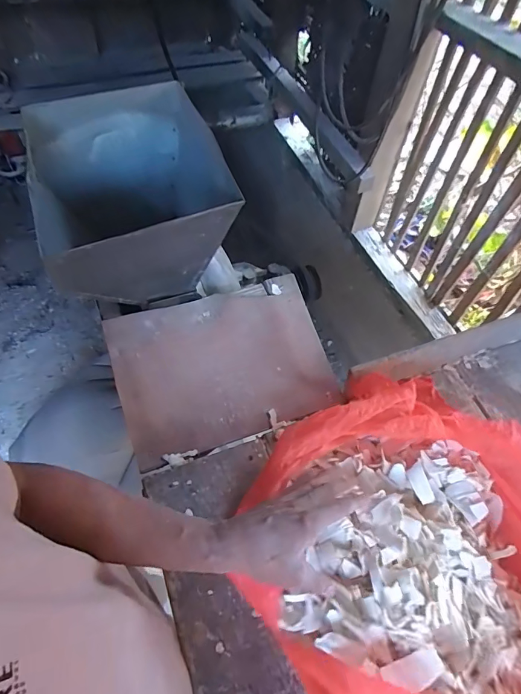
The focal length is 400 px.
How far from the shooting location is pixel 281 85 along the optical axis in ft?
4.292

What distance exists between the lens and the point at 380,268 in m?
1.308

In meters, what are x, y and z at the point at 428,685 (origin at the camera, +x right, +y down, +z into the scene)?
(0.160, 0.323, 0.398)

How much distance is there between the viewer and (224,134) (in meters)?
1.423

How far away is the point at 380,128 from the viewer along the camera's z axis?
98.5 cm

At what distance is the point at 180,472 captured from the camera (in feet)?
1.740

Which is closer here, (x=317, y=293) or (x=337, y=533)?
(x=337, y=533)

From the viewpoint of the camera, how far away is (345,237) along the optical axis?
55.11 inches

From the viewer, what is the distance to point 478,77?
837mm

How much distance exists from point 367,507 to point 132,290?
0.410 meters

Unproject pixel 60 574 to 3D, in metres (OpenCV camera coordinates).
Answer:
(-0.143, 0.162, 0.285)

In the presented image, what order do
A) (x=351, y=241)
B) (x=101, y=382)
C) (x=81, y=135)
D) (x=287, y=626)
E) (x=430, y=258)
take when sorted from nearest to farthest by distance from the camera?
(x=287, y=626) < (x=81, y=135) < (x=101, y=382) < (x=430, y=258) < (x=351, y=241)

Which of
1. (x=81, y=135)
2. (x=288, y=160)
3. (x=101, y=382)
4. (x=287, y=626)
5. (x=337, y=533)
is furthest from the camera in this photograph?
(x=288, y=160)

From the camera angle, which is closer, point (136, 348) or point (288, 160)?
point (136, 348)

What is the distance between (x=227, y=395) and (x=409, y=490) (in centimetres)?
27.1

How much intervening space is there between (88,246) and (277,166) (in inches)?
55.78

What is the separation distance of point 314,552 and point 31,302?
1537 millimetres

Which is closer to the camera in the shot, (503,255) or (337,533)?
(337,533)

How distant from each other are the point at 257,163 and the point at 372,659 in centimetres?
158.3

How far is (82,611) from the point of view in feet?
0.952

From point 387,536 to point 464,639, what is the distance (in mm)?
113

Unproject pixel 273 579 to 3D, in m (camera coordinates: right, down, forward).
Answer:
(0.011, 0.218, 0.384)

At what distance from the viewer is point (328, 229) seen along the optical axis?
4.729 ft
